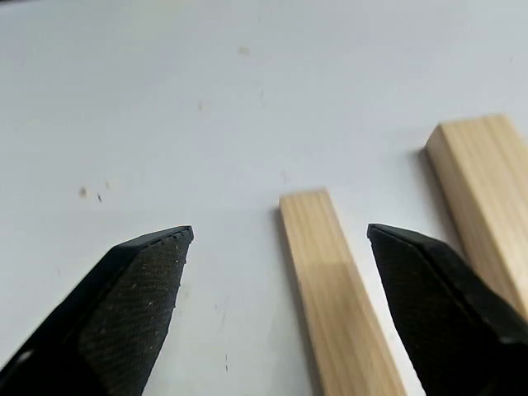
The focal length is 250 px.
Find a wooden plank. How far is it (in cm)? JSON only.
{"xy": [352, 354], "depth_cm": 8.7}
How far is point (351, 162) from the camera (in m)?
0.14
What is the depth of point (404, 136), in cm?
14.9
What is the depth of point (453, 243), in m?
0.11
